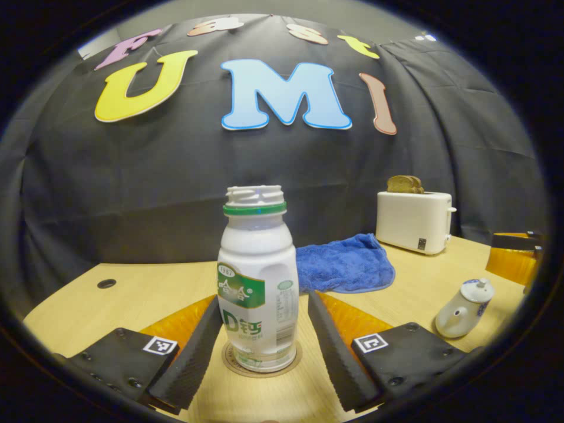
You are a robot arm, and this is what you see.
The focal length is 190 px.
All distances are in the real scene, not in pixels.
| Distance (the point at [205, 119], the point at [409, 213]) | 597 mm. |
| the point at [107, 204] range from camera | 338 mm. |
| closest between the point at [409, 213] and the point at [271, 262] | The point at [271, 262]. |
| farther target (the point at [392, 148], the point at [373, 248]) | The point at [392, 148]. |
